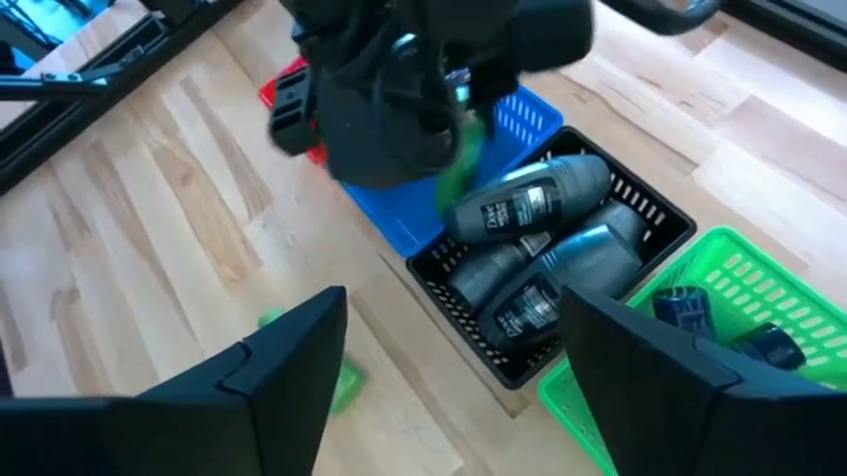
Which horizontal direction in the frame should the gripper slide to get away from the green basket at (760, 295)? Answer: left
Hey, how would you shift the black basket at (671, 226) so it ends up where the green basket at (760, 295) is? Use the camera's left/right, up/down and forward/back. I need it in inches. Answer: 1.9 right / 1.7 down / 0.5 back
